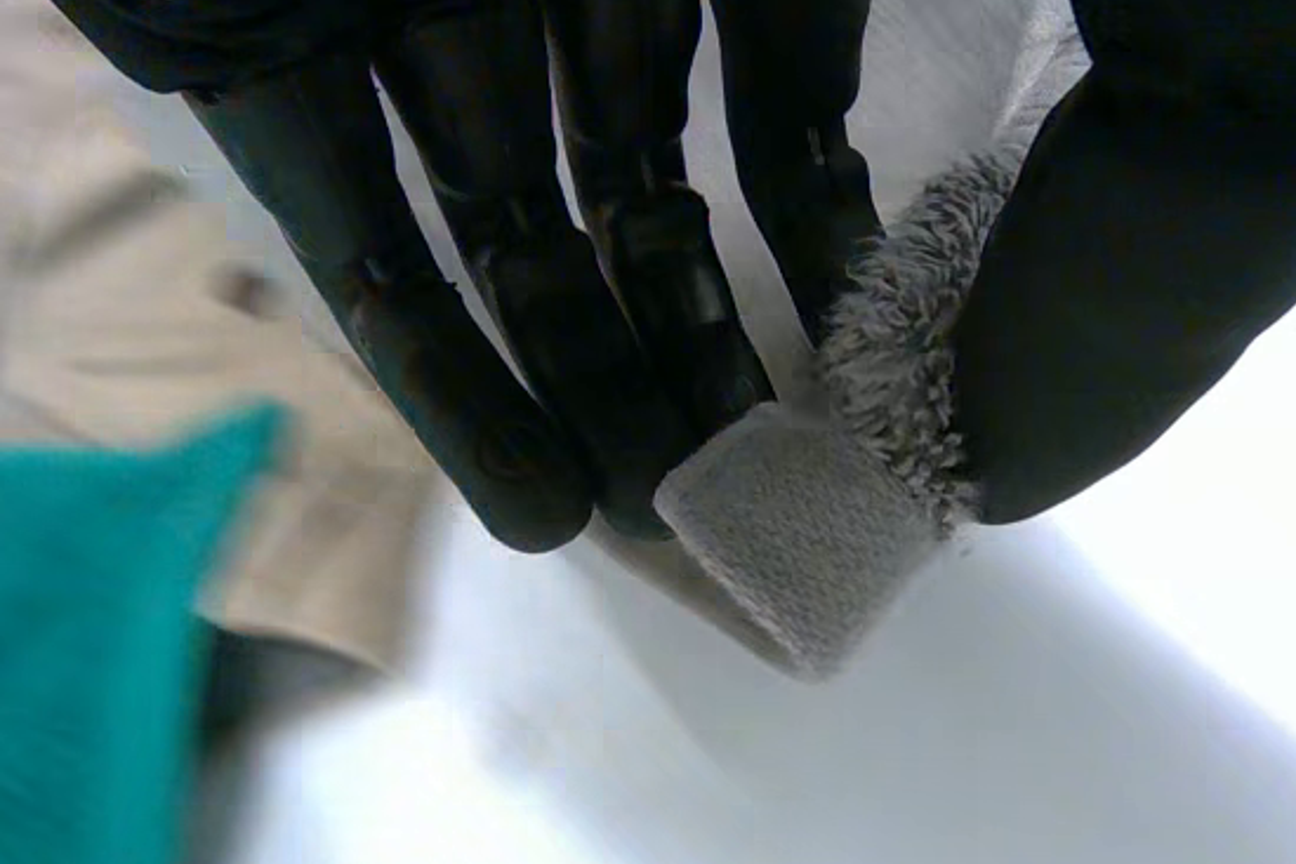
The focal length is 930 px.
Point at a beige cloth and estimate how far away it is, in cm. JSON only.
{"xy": [133, 330], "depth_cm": 30.1}
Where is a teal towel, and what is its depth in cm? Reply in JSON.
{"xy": [111, 535], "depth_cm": 25.0}
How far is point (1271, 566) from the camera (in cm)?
19.4
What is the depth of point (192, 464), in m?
0.27
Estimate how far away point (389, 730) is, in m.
0.23
